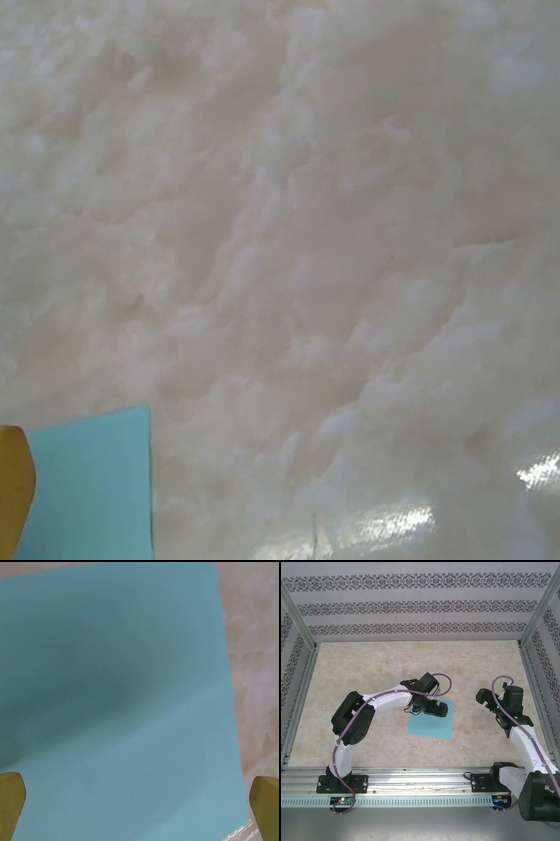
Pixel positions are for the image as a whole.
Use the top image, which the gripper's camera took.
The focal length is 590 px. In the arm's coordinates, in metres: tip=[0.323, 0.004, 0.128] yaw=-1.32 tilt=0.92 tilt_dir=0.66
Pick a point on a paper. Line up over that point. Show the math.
Paper: pixel (92, 498)
Spot straight below the gripper: (481, 457)
Error right in the picture ≈ -0.170 m
Error up in the picture ≈ -0.016 m
Picture right, in the arm's axes = (cos(yaw), sin(yaw)) = (cos(-1.32), sin(-1.32)) = (0.248, -0.969)
Picture up, in the arm's axes = (-sin(yaw), cos(yaw)) = (0.969, 0.248)
Move = error right * picture right + error up * picture up = -0.170 * (0.248, -0.969) + (-0.016) * (0.969, 0.248) = (-0.058, 0.161) m
Target = tip + move = (0.323, 0.004) + (-0.058, 0.161) = (0.265, 0.165) m
Length of the move = sqrt((-0.058)^2 + 0.161^2) = 0.171 m
Lined up to begin with (within 0.02 m)? 0.171 >= 0.02, so no
